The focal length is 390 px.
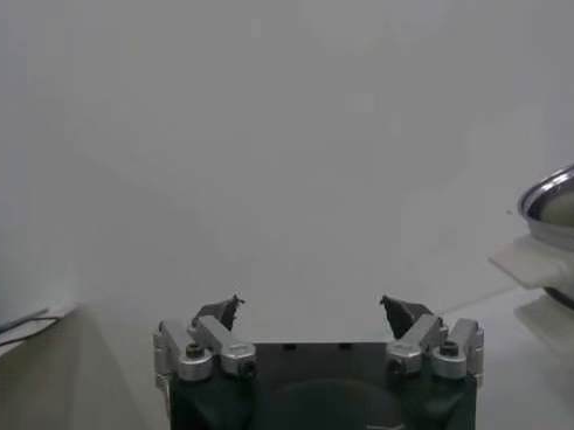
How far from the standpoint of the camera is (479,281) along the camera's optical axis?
0.68 meters

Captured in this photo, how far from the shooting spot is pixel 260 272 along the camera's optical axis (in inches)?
26.99

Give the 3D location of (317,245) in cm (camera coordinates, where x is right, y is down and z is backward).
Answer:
(5.3, 5.4, -67.3)

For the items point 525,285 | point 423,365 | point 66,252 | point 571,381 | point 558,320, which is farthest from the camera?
point 66,252

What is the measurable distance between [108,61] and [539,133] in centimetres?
71.6

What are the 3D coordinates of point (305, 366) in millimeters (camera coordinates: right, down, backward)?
(8, 62, -157)

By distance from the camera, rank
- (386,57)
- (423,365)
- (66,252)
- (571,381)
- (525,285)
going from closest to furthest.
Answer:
1. (423,365)
2. (525,285)
3. (571,381)
4. (386,57)
5. (66,252)

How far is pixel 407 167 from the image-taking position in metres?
0.64

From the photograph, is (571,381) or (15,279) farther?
(15,279)

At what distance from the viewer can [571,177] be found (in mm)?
407

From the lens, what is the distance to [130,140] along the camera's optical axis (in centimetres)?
64.7

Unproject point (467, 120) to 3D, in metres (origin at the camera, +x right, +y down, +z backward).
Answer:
(0.294, -0.154, -0.624)

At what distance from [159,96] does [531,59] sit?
1.971 ft

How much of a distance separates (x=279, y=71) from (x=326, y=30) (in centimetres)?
9.6

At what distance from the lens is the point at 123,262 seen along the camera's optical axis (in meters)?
0.69

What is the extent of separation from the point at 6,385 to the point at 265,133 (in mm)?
702

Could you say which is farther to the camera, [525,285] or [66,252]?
[66,252]

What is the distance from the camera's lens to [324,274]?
0.68m

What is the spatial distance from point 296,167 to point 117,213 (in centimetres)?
32.2

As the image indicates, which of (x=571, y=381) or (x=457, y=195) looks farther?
(x=457, y=195)

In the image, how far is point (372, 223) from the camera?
26.09 inches

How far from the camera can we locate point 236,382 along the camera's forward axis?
0.483 ft

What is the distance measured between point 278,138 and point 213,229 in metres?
0.19
